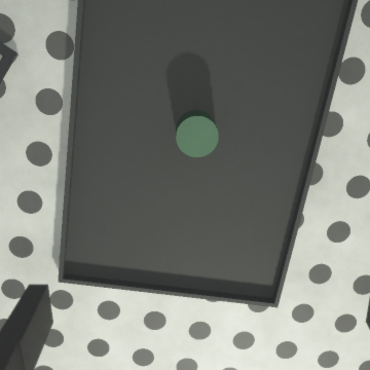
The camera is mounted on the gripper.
Question: Depth of the cap seen at (196, 134) from the viewer in cm? Answer in a sentence.
Answer: The depth is 37 cm.

Question: does the surface at (82, 304) exceed 110 cm in distance from the camera
Answer yes or no.
Answer: No

Question: Can you tell me whether the tray seen at (174, 197) or the surface at (270, 367) is closer to the camera? Tell me briefly.
Answer: The tray seen at (174, 197), by the look of it.

Question: Need the closer of the surface at (129, 330) and the surface at (355, 43) to the camera. Answer in a sentence.
Answer: The surface at (355, 43) is nearer.

Question: Tell me the distance between the tray seen at (174, 197) and the cap seen at (196, 134). In cm, please. Answer in a sentence.
Answer: It's about 7 cm.

Question: I want to know how far the surface at (234, 201) is from the camera. In cm, please. Tell me briefly.
Answer: About 42 cm from the camera.

